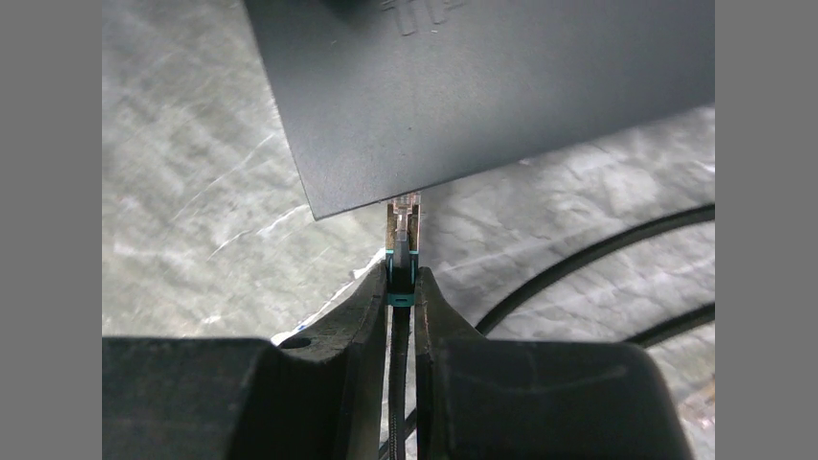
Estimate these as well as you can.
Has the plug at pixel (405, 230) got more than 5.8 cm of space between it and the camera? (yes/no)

Yes

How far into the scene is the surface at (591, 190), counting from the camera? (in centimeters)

About 14.5 cm

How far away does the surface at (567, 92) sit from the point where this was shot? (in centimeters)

About 13.0 cm

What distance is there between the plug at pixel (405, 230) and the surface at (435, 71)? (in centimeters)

About 5.5 cm

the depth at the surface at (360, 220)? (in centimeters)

About 15.8 cm

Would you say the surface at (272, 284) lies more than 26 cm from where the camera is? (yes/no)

No

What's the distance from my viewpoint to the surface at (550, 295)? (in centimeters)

About 15.9 cm

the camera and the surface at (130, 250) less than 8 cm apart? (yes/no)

No

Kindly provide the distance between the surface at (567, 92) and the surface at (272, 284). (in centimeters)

About 14.5 cm

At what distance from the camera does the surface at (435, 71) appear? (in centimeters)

About 12.6 cm

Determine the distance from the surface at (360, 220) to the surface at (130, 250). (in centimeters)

About 11.3 cm

